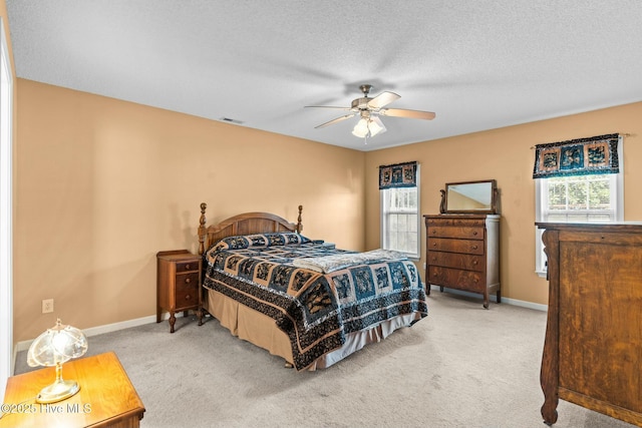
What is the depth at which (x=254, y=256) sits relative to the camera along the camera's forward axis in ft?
11.5

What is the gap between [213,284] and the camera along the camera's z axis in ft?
11.9

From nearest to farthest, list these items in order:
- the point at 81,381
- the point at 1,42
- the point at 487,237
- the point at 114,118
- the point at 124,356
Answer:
1. the point at 81,381
2. the point at 1,42
3. the point at 124,356
4. the point at 114,118
5. the point at 487,237

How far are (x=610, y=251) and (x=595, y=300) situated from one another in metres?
0.27

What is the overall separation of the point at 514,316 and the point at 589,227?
8.85 feet

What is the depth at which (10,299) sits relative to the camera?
2322 mm

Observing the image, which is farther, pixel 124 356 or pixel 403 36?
pixel 124 356

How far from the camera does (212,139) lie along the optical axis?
14.1 ft

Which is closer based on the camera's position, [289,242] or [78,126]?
[78,126]

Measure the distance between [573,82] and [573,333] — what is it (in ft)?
8.05

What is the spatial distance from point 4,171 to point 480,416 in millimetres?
3335

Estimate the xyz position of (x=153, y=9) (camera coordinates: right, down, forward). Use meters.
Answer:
(-1.02, -1.25, 1.96)

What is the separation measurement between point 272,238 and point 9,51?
3.01 meters

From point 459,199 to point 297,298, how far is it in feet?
11.3

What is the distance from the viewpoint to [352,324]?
2.72 meters

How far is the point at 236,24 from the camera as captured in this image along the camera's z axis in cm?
212

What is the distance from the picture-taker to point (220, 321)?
358 cm

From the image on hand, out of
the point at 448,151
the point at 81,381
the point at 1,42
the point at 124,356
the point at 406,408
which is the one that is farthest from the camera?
the point at 448,151

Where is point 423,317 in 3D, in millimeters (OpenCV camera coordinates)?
(1101, 1106, 3436)

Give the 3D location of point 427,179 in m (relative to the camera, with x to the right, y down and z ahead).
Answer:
(1.80, -0.57, 5.40)

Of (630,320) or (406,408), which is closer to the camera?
(630,320)

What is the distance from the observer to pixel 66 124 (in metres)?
3.21

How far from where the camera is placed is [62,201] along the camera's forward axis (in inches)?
125
